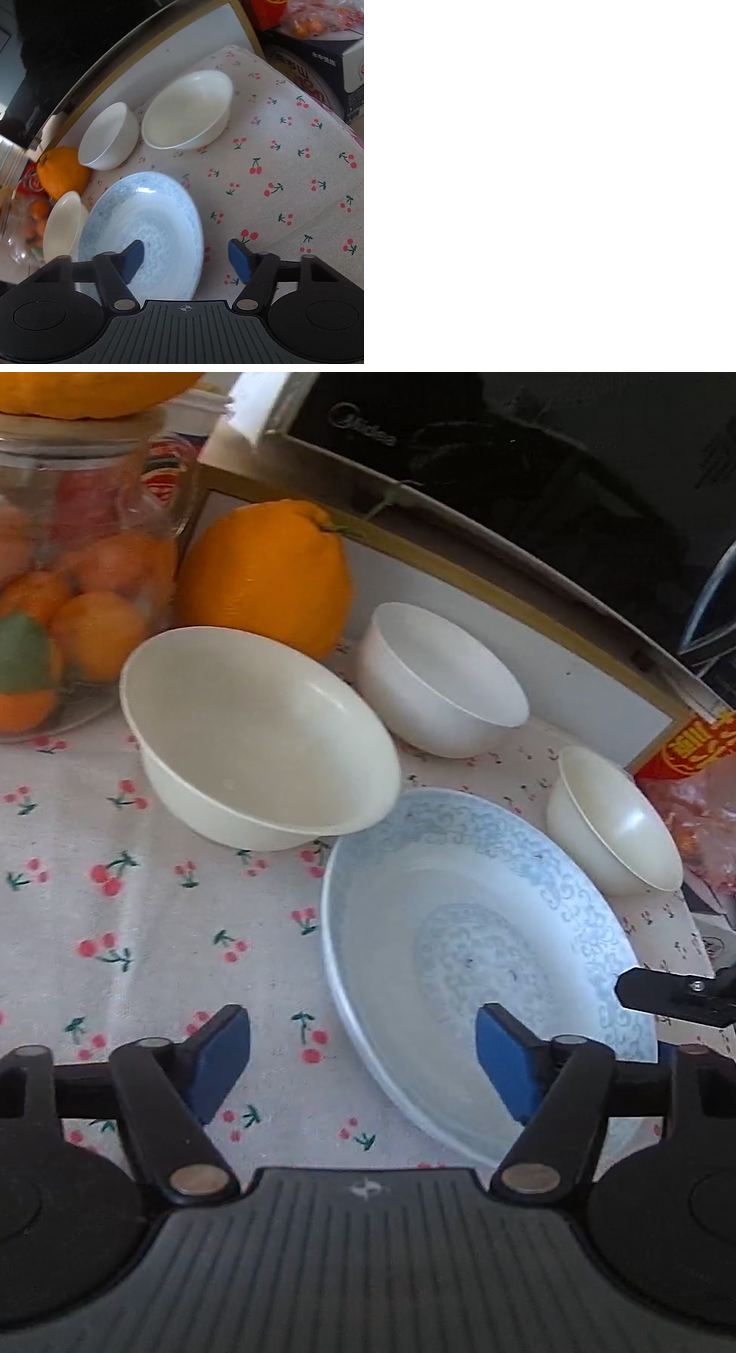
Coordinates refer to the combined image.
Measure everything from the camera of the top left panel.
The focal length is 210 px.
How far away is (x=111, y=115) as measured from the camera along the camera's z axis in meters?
0.318

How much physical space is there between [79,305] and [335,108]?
0.596 m

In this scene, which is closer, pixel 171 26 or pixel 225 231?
pixel 225 231

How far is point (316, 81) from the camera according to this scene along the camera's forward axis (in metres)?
0.402

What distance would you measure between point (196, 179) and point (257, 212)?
0.251ft

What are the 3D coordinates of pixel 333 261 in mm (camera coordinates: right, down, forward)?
(111, 57, 116)

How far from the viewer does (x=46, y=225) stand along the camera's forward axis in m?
0.290

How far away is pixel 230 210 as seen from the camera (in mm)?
184

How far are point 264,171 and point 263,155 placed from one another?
0.017 m

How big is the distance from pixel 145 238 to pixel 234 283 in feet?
0.348

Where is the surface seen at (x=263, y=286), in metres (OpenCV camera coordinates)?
(0.029, 0.037, 0.064)

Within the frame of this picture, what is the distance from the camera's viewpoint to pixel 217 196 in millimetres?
198

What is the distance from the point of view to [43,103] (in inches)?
10.60

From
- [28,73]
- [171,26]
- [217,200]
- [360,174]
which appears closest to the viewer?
[360,174]

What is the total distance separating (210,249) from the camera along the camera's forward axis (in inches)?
7.03

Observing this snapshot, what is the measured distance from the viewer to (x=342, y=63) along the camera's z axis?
10.60 inches

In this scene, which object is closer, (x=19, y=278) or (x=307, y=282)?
(x=307, y=282)
